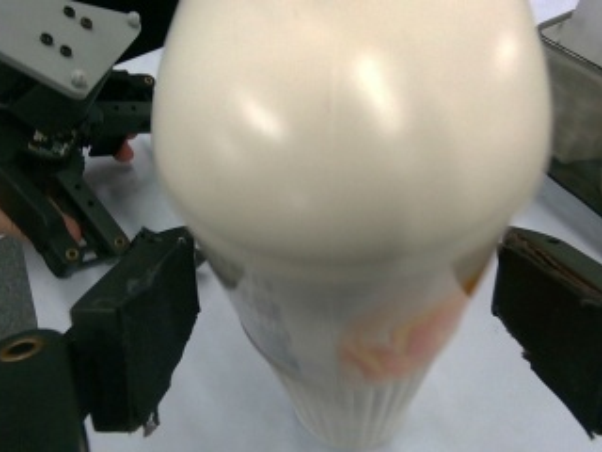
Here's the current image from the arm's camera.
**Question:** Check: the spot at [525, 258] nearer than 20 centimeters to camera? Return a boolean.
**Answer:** True

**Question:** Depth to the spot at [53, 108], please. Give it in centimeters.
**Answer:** Roughly 18.7 centimeters

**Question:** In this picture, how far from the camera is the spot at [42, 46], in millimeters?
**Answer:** Roughly 162 millimeters

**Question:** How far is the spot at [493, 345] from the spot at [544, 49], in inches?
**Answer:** Roughly 6.1 inches

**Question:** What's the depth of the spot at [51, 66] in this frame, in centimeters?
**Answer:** Roughly 16.2 centimeters

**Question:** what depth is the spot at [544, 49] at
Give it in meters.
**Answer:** Roughly 0.210 meters

